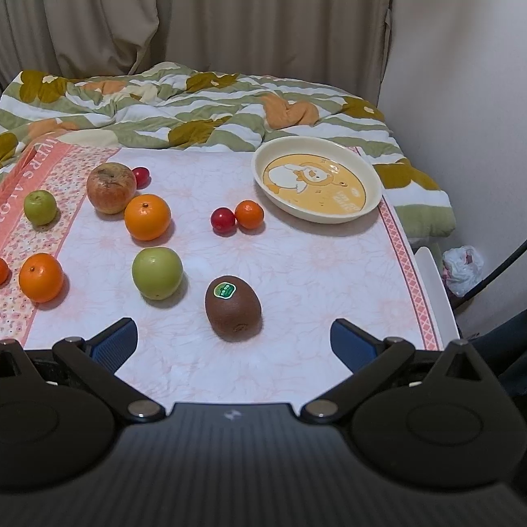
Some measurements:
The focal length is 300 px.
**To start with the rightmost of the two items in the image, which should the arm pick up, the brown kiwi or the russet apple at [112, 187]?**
the brown kiwi

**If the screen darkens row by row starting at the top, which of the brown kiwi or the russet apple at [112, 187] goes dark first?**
the russet apple

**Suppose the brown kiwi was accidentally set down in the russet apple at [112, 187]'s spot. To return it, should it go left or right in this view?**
right

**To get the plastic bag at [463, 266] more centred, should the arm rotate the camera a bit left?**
no

